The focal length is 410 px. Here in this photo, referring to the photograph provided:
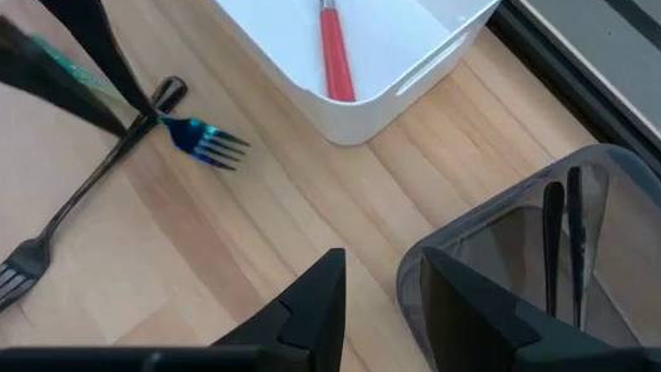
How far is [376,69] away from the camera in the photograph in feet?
0.96

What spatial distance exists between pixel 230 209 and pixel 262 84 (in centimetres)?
9.4

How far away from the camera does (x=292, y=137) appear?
28.6 cm

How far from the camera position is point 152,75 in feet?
0.99

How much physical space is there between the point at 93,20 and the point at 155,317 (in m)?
0.17

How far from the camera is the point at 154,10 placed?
0.32m

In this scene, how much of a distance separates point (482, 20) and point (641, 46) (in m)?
1.33

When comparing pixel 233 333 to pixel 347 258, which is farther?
pixel 347 258

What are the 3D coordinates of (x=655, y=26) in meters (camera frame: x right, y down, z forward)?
(1.002, -0.490, 1.205)

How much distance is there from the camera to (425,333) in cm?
24.7

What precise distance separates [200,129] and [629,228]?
29.6 cm

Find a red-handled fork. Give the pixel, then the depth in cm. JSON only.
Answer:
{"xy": [331, 40], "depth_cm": 29.1}

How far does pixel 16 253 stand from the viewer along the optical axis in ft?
0.88

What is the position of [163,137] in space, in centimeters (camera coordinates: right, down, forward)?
(-11.6, -3.4, 28.9)

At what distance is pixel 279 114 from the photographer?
0.954 feet

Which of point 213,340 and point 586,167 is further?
point 213,340

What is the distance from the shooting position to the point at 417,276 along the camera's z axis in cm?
25.6

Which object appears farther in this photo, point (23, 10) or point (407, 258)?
point (23, 10)

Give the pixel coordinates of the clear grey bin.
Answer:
(650, 256)
